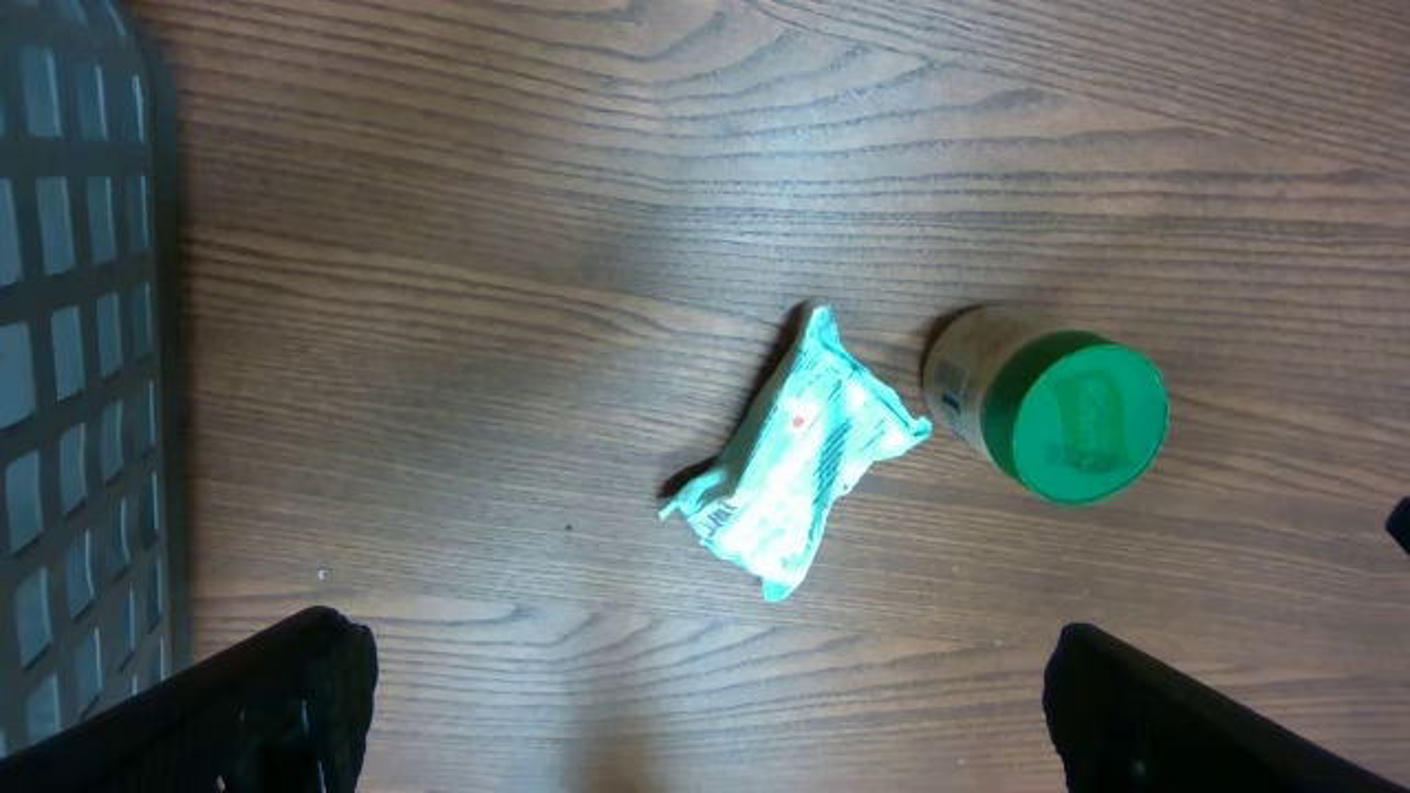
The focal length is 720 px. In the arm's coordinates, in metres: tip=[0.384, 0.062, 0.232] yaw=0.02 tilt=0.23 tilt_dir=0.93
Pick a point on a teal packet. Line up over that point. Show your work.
Teal packet: at (829, 421)
Spot straight below the gripper: (629, 331)
Error right in the image ≈ 0.084 m
Error up in the image ≈ -0.036 m
Image right, in the arm's axes = (cos(yaw), sin(yaw)) = (cos(0.02), sin(0.02)) = (1.000, 0.020)
Image up, in the arm's axes = (-sin(yaw), cos(yaw)) = (-0.020, 1.000)
Move = error right * image right + error up * image up = 0.084 * (1.000, 0.020) + (-0.036) * (-0.020, 1.000) = (0.085, -0.034) m
Target = tip + move = (0.384, 0.062) + (0.085, -0.034) = (0.469, 0.028) m
Length of the move = sqrt(0.085^2 + (-0.034)^2) = 0.092 m
Lined up to begin with (within 0.02 m)? 0.092 >= 0.02, so no
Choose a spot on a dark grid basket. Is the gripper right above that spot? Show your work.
Dark grid basket: at (95, 613)
Spot straight below the gripper: (629, 331)
Error right in the image ≈ -0.182 m
Error up in the image ≈ -0.075 m
Image right, in the arm's axes = (cos(yaw), sin(yaw)) = (cos(0.02), sin(0.02)) = (1.000, 0.020)
Image up, in the arm's axes = (-sin(yaw), cos(yaw)) = (-0.020, 1.000)
Move = error right * image right + error up * image up = -0.182 * (1.000, 0.020) + (-0.075) * (-0.020, 1.000) = (-0.180, -0.079) m
Target = tip + move = (0.384, 0.062) + (-0.180, -0.079) = (0.204, -0.017) m
Length of the move = sqrt((-0.180)^2 + (-0.079)^2) = 0.197 m
Lined up (within 0.02 m)? 0.197 >= 0.02, so no
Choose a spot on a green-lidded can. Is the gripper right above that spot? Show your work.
Green-lidded can: at (1049, 395)
Spot straight below the gripper: (629, 331)
Error right in the image ≈ 0.152 m
Error up in the image ≈ -0.011 m
Image right, in the arm's axes = (cos(yaw), sin(yaw)) = (cos(0.02), sin(0.02)) = (1.000, 0.020)
Image up, in the arm's axes = (-sin(yaw), cos(yaw)) = (-0.020, 1.000)
Move = error right * image right + error up * image up = 0.152 * (1.000, 0.020) + (-0.011) * (-0.020, 1.000) = (0.152, -0.008) m
Target = tip + move = (0.384, 0.062) + (0.152, -0.008) = (0.536, 0.054) m
Length of the move = sqrt(0.152^2 + (-0.008)^2) = 0.152 m
Lined up (within 0.02 m)? 0.152 >= 0.02, so no
